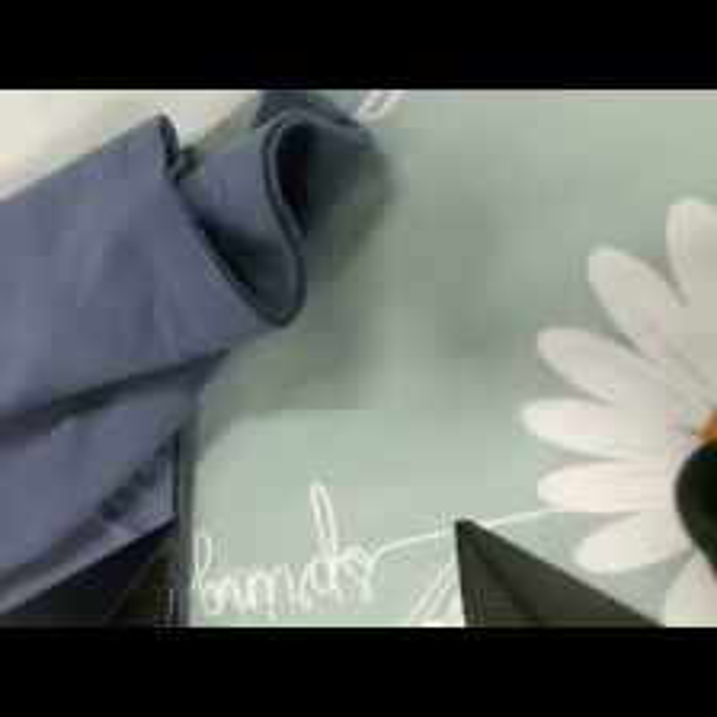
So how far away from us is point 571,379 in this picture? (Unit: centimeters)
18.9 centimetres, roughly.
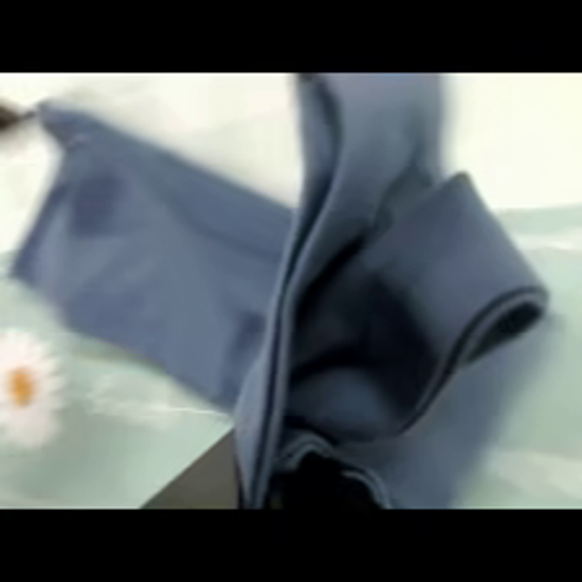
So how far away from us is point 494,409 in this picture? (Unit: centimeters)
33.5 centimetres, roughly.
